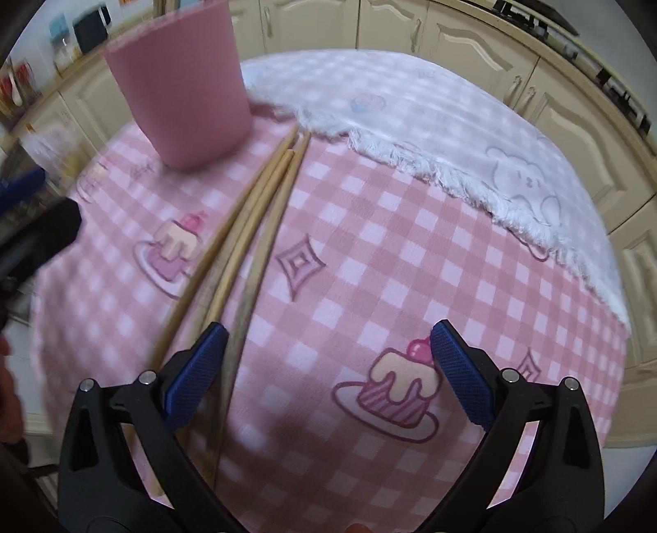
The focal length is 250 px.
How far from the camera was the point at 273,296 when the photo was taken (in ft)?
0.390

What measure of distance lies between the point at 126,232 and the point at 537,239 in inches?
11.05

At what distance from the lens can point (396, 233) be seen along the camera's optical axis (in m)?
0.133

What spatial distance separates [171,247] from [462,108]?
263mm

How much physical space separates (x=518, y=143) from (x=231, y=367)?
278 mm

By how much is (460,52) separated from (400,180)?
0.722 m

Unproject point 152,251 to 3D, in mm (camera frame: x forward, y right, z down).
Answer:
(128, -109, 0)

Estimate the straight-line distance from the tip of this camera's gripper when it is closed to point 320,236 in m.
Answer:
0.045

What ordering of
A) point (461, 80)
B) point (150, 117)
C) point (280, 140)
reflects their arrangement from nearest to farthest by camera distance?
point (150, 117) < point (280, 140) < point (461, 80)

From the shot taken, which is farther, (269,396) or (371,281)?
(371,281)

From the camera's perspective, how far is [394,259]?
12.7 centimetres

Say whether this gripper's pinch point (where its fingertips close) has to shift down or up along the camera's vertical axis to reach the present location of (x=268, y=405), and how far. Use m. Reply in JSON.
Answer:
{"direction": "down", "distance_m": 0.033}

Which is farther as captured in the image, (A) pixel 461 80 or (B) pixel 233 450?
(A) pixel 461 80

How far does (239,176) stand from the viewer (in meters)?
0.150

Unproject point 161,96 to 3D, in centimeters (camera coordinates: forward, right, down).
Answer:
(9.7, -9.4, -8.7)

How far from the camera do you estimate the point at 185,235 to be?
132 mm

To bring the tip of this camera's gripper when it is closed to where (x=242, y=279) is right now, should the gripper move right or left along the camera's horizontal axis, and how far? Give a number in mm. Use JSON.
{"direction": "left", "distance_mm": 46}

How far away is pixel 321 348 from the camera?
0.109 metres

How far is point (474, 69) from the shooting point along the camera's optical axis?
0.487m

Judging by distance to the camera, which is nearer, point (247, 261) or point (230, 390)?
point (230, 390)

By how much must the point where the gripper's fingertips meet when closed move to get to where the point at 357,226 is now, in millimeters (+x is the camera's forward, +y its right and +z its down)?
(6, 13, -50)

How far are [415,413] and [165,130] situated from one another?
0.208 meters

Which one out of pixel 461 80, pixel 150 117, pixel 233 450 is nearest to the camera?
pixel 233 450

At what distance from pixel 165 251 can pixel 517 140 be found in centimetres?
29.8

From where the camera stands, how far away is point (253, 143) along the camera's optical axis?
0.163 meters

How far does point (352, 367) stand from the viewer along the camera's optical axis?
0.105 metres

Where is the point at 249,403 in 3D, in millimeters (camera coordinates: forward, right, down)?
(97, -37, 69)
